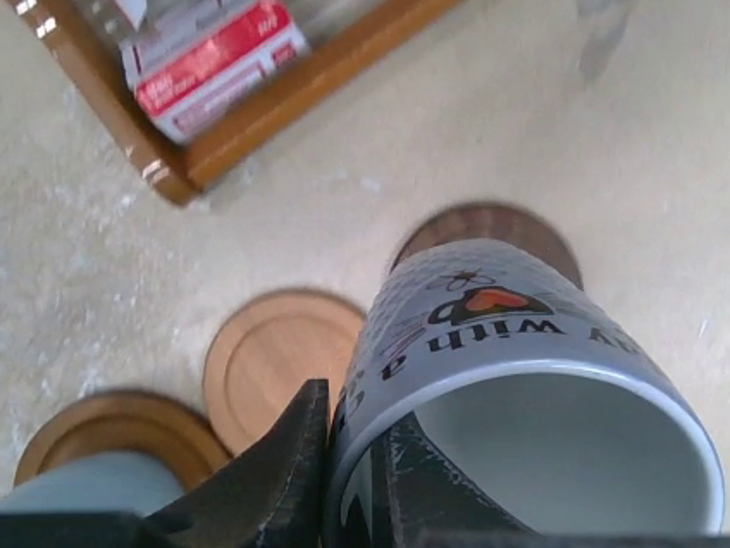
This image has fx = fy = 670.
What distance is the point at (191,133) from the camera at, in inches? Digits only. 11
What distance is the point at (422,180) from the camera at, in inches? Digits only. 12
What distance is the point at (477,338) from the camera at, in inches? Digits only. 4
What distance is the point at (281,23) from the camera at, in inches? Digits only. 10
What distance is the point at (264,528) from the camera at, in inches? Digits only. 3
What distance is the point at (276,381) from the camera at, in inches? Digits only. 12
